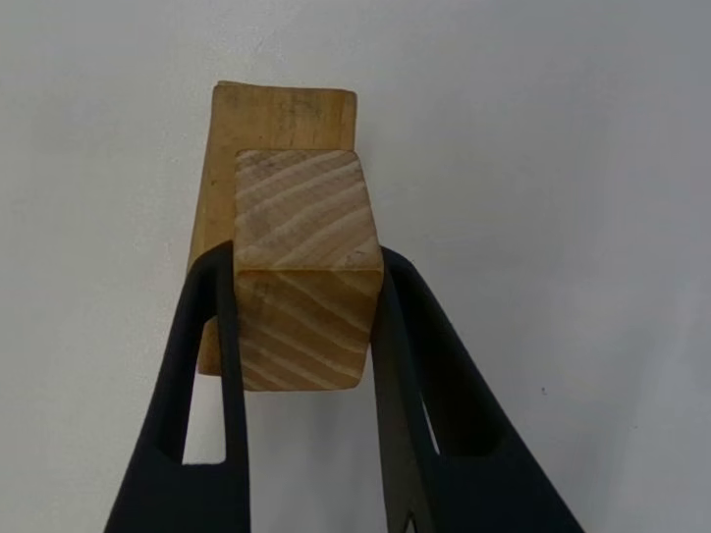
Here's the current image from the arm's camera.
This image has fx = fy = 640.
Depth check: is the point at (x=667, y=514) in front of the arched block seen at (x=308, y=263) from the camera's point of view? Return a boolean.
false
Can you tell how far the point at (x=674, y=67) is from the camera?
It's about 17.7 centimeters away.
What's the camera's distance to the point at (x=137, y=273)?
Approximately 16.4 centimeters.
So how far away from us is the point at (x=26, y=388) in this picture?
Close to 16.2 centimeters.
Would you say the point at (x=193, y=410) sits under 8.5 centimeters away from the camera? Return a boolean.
false
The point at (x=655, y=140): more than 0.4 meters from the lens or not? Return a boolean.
false
